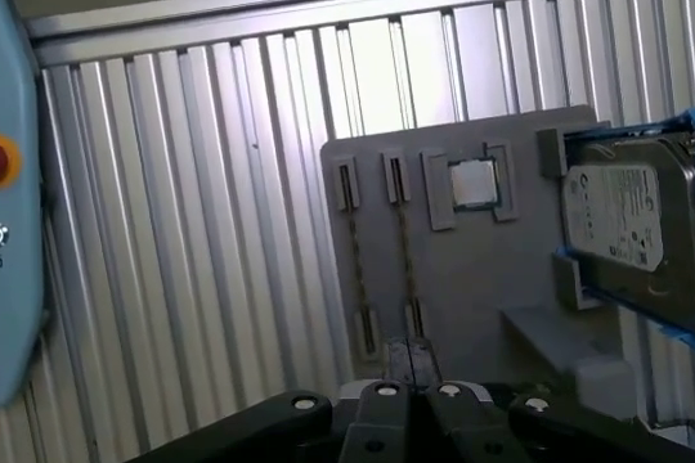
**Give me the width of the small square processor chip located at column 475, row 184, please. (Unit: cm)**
3.0 cm.

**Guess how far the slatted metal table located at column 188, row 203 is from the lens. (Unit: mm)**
378 mm.

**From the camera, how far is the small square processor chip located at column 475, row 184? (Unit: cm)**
36.9 cm.

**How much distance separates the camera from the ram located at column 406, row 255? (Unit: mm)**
375 mm.

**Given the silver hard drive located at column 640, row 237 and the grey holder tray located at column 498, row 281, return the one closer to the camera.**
The silver hard drive.

